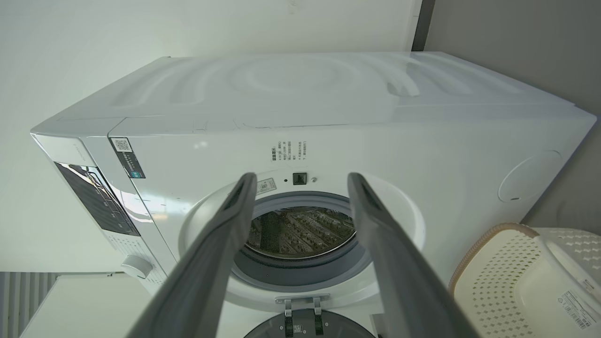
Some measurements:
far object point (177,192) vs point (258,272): point (258,272)
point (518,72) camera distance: 0.475 metres
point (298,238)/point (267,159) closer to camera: point (267,159)
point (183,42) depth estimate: 0.737 metres
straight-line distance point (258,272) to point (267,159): 0.370 metres
